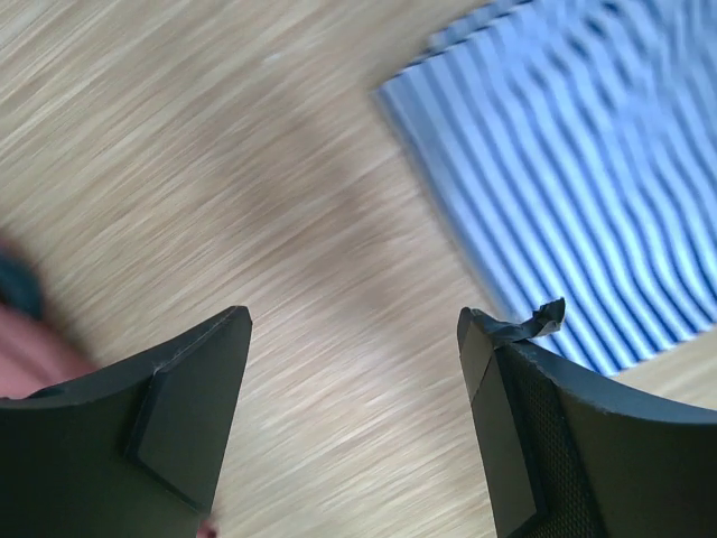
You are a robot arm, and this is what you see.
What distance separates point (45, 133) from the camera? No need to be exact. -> That's 0.21 meters.
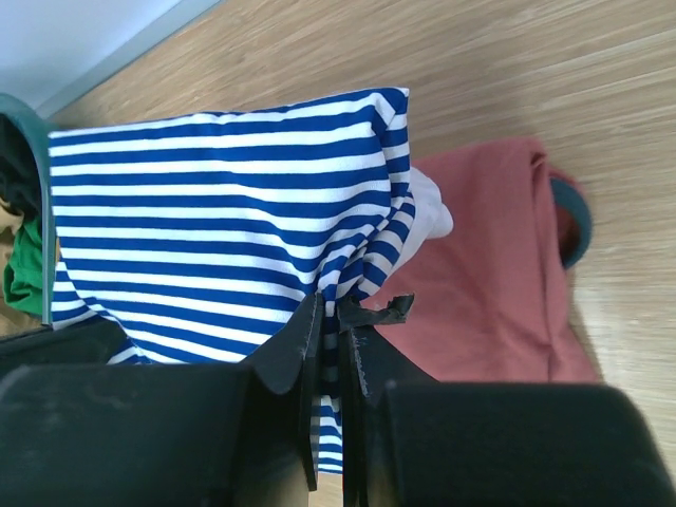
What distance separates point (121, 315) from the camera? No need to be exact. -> That's 0.19 meters.
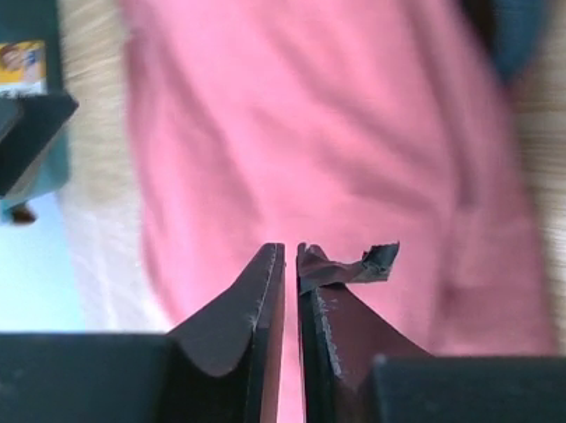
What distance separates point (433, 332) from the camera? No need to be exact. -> That's 0.17 meters.
